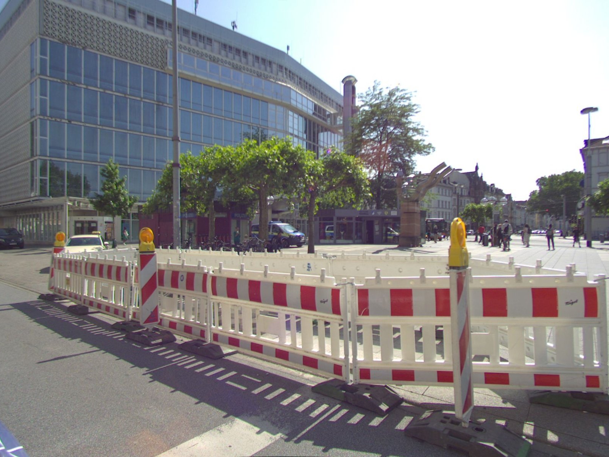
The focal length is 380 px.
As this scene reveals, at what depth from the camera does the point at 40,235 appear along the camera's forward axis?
4095cm

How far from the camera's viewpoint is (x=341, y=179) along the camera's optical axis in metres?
21.9

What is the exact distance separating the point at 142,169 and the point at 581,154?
7839 centimetres

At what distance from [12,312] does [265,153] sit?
10.7 meters

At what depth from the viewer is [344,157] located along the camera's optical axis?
20.3 meters

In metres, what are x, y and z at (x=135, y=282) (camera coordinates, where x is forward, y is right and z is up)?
(6.19, -2.82, -0.87)

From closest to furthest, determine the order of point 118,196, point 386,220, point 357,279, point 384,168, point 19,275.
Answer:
point 357,279 → point 19,275 → point 118,196 → point 386,220 → point 384,168

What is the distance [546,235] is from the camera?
25.0 m

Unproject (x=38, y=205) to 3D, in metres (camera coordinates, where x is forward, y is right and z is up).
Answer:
(34.20, -24.80, 2.09)

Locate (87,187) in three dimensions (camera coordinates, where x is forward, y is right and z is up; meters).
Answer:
(42.13, -24.75, 4.58)

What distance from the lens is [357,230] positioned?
119ft

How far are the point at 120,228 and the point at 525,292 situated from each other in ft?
134

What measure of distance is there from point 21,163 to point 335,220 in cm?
3662

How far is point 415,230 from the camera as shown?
89.0 feet

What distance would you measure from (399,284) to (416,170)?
48.4 m

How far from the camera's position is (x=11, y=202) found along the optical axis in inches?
1738

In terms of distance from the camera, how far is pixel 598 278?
11745 mm

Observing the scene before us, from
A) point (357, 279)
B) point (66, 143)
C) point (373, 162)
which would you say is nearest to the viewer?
point (357, 279)

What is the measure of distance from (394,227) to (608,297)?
35.5 meters

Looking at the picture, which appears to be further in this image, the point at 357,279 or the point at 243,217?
the point at 243,217

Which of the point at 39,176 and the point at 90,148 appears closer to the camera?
the point at 39,176

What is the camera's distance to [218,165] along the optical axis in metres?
16.3

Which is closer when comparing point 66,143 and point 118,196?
point 118,196
